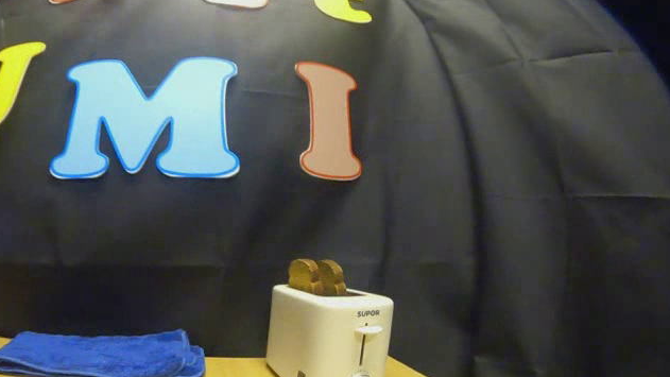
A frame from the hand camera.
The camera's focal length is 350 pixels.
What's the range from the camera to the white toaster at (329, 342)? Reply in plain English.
The estimated depth of the white toaster at (329, 342) from the camera is 39.5 cm.
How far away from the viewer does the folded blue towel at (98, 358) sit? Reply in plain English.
Along the camera's viewing axis, the folded blue towel at (98, 358) is 35.3 cm out.
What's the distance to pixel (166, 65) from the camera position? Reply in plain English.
In camera coordinates, pixel (166, 65) has a depth of 63.0 cm.
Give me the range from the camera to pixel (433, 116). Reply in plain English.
The distance between the lens and pixel (433, 116) is 84.8 cm.
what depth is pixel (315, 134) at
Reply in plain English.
The camera's distance to pixel (315, 134) comes out to 74.3 cm.
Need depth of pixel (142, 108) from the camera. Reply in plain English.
The camera sees pixel (142, 108) at a depth of 57.8 cm.
